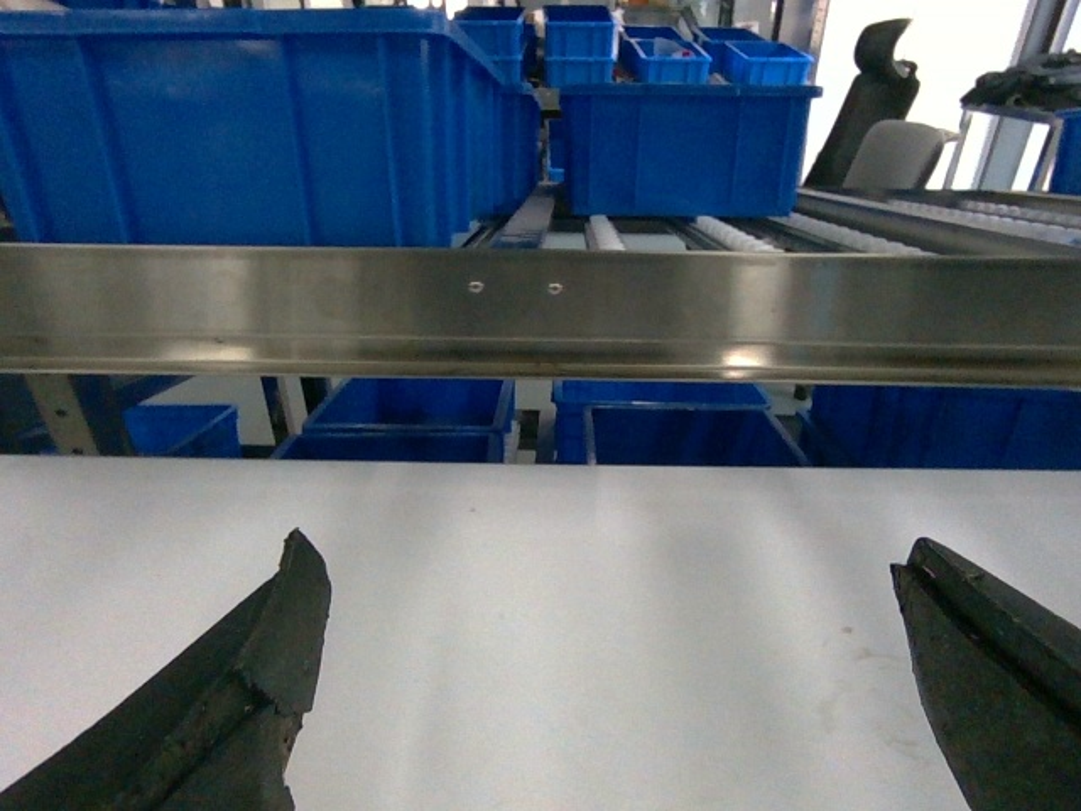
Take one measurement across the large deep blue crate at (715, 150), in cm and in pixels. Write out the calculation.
Physical size ≈ 31.6 cm
Edges: (568, 150), (803, 150)
Size in pixels = 803 - 568 = 235 px
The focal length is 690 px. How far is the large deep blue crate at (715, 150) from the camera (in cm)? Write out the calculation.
Distance = focal length * physical size / size in pixels = 690 * 31.6 / 235 = 92.8 cm
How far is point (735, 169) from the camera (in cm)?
93.7
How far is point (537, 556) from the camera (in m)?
0.49
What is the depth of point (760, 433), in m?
1.22
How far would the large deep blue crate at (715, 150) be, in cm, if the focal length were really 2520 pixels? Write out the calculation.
Distance = focal length * physical size / size in pixels = 2520 * 31.6 / 235 = 338.9 cm
